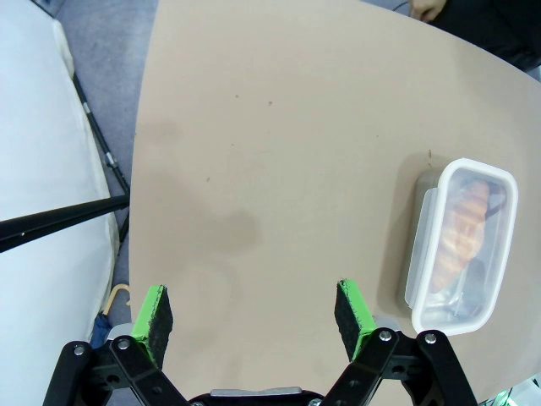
Of the spot at 462,270 and the spot at 33,337, the more distant from the viewpoint is the spot at 33,337.
Comparing the spot at 191,379 and the spot at 120,189, the smaller distance from the camera belongs to the spot at 191,379.
The picture puts the lidded tin at 461,241 at a depth of thirty-one centimetres.
In the real scene, the spot at 325,344 and the lidded tin at 461,241 are separated by twenty centimetres, point to point.
The spot at 440,160 has a depth from the camera of thirty-two centimetres.
As the crow flies, the spot at 120,189 to the spot at 440,160 is one hundred thirteen centimetres.
The Euclidean distance from the spot at 33,337 to the spot at 299,348 measures seventy-six centimetres.
